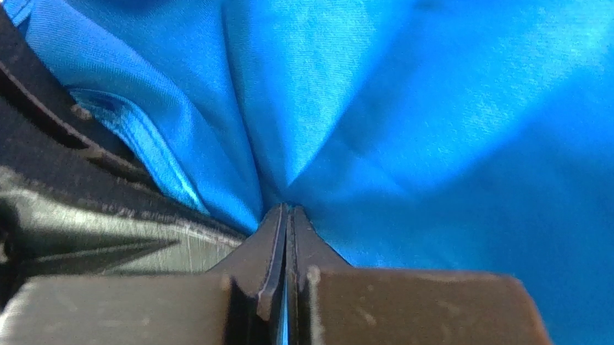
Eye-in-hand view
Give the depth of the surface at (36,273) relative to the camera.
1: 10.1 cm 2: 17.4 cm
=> 1
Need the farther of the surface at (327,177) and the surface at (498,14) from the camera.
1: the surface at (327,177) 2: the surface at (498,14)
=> 1
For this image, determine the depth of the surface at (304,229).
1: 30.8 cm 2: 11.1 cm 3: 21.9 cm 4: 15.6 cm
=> 2
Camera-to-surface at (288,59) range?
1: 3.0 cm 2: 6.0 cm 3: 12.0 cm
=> 3
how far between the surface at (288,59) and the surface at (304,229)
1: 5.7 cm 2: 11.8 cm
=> 1
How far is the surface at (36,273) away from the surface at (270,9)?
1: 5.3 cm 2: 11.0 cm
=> 2
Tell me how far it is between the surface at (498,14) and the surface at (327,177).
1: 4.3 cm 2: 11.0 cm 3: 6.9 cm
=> 3
